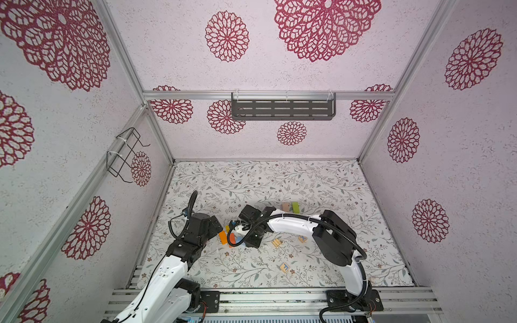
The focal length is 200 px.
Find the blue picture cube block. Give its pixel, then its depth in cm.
(284, 267), 82.5 cm
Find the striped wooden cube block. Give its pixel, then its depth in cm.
(275, 242), 89.3 cm
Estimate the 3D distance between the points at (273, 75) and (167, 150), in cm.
73.7
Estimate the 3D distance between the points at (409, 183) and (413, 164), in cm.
8.7
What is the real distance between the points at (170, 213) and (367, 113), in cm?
114.3
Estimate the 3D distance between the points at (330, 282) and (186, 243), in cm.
58.9
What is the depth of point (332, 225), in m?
0.576
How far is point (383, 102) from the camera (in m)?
1.002
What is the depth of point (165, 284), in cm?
48.8
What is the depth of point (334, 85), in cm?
93.0
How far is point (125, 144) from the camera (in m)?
0.801
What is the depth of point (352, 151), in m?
1.246
